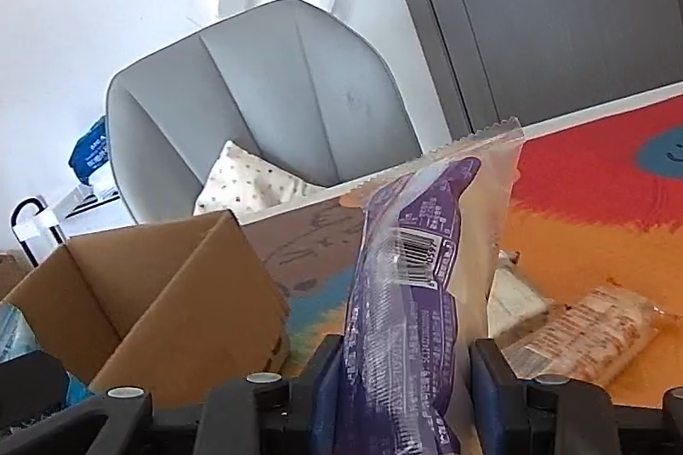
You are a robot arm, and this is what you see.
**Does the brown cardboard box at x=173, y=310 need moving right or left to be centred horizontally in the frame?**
right

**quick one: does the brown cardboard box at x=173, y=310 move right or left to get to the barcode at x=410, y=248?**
right

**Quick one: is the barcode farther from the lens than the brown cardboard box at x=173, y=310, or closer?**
closer

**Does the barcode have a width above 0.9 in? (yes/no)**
no

